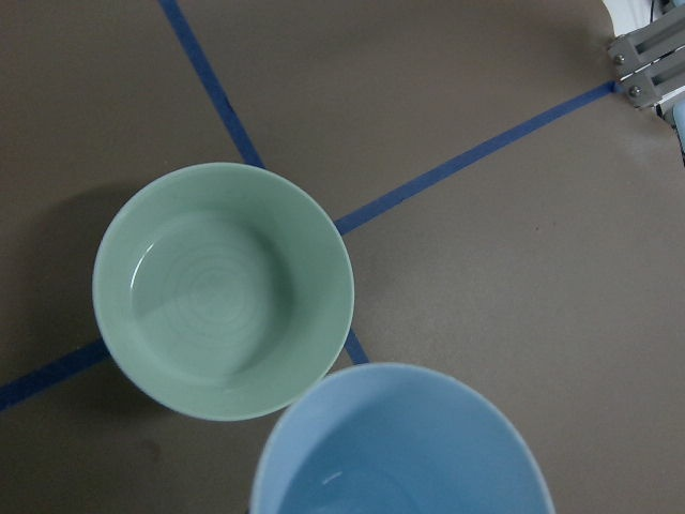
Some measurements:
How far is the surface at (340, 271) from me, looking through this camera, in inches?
10.2 in

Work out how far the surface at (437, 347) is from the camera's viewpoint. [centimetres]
32.4 cm

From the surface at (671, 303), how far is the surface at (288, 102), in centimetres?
37.8 cm

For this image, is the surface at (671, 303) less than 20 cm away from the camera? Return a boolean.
False

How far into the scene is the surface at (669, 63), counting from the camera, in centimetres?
43.0 cm

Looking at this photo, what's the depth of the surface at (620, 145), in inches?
17.7 in

